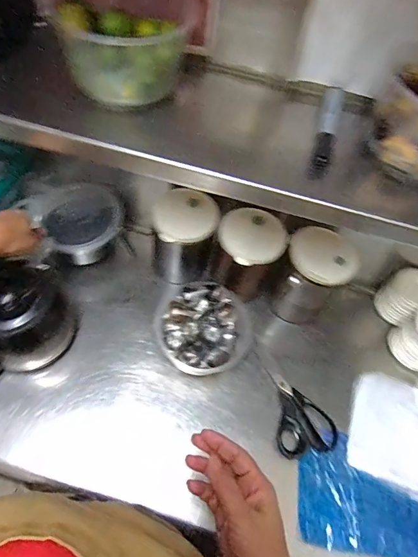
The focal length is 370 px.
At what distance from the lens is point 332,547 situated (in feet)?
1.573

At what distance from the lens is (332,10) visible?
35.6cm

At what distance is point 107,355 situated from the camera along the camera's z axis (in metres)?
0.586

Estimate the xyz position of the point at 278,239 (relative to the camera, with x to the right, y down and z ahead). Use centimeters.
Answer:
(10.5, -5.9, 56.6)

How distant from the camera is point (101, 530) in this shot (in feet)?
0.804

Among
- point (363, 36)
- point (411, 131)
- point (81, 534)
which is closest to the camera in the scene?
point (81, 534)

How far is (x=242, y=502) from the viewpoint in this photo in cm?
34.3

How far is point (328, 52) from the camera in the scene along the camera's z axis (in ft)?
1.276

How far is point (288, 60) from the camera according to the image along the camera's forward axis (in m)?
0.406

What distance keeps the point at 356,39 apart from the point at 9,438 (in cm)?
63.3

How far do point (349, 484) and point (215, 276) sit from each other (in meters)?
0.350

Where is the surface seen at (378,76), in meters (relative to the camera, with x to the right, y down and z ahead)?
(0.180, -0.217, 0.395)

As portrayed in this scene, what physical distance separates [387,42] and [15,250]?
1.508 ft

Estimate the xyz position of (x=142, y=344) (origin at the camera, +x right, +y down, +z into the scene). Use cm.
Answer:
(-10.8, 10.7, 59.7)

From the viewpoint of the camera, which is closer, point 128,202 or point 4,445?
point 4,445

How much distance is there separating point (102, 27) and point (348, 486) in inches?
24.29

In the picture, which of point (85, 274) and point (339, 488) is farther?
point (85, 274)

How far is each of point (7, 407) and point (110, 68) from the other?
459mm

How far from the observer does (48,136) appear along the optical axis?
0.572 meters

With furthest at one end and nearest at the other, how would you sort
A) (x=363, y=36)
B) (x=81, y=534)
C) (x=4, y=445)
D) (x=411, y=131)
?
1. (x=4, y=445)
2. (x=363, y=36)
3. (x=411, y=131)
4. (x=81, y=534)

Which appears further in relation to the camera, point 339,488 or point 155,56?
point 339,488

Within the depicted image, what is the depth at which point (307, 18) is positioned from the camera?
0.370 m

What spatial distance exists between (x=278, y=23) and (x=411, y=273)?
17.07 inches
